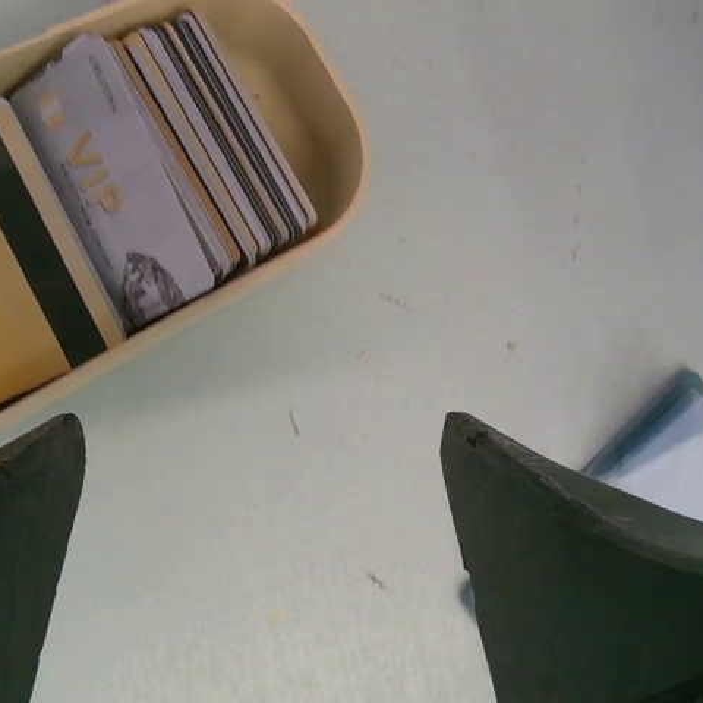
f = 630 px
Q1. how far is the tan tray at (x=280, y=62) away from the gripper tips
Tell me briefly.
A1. Around 6.1 inches to the tan tray.

